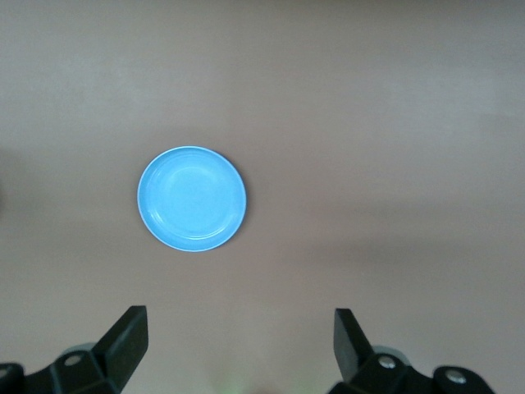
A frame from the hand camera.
Prompt: Set the gripper width for the plate: how wide is it? Round it. Say it as you would aloud.
Response: Twenty centimetres.

